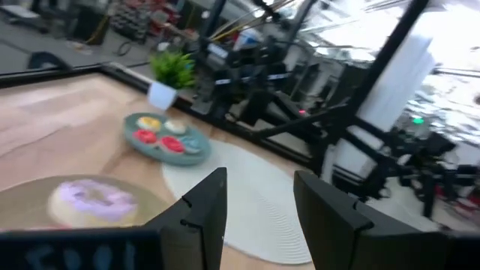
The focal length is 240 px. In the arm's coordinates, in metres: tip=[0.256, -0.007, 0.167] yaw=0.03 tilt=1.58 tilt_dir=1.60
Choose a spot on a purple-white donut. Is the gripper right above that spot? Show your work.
Purple-white donut: at (94, 202)
Spot straight below the gripper: below the image
Error right in the image ≈ -0.097 m
Error up in the image ≈ 0.091 m
Image right, in the arm's axes = (cos(yaw), sin(yaw)) = (cos(0.03), sin(0.03)) = (1.000, 0.030)
Image up, in the arm's axes = (-sin(yaw), cos(yaw)) = (-0.030, 1.000)
Move = error right * image right + error up * image up = -0.097 * (1.000, 0.030) + 0.091 * (-0.030, 1.000) = (-0.100, 0.088) m
New position = tip + move = (0.256, -0.007) + (-0.100, 0.088) = (0.156, 0.081) m
Distance to move = sqrt((-0.100)^2 + 0.088^2) = 0.133 m
Lined up (within 0.02 m)? 0.133 >= 0.02, so no
